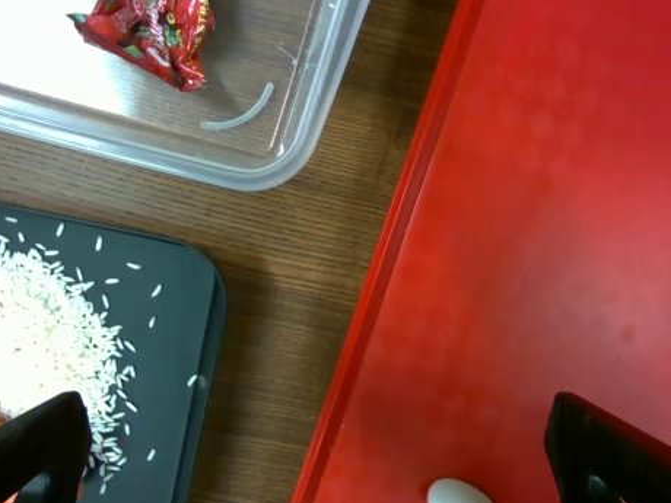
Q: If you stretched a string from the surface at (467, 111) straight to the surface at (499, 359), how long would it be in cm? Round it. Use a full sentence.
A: The surface at (499, 359) lies at a distance from the surface at (467, 111) of about 13 cm.
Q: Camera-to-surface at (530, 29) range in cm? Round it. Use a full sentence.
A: The surface at (530, 29) appears at a camera distance of 23 cm.
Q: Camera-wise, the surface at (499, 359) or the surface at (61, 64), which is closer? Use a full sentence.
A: Weighing the surface at (499, 359) against the surface at (61, 64) for camera distance, the nearer is the surface at (61, 64).
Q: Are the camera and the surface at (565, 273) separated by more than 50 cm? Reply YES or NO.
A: NO
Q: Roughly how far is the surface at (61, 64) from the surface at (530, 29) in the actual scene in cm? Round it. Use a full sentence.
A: Going straight from the surface at (61, 64) to the surface at (530, 29) covers 22 cm.
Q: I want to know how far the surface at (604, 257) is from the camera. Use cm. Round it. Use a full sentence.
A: The surface at (604, 257) appears at a camera distance of 25 cm.
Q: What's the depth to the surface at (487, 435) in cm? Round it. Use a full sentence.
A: Along the camera's viewing axis, the surface at (487, 435) is 26 cm out.
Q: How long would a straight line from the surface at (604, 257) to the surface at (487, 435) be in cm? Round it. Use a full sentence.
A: As the crow flies, the surface at (604, 257) to the surface at (487, 435) is 11 cm.
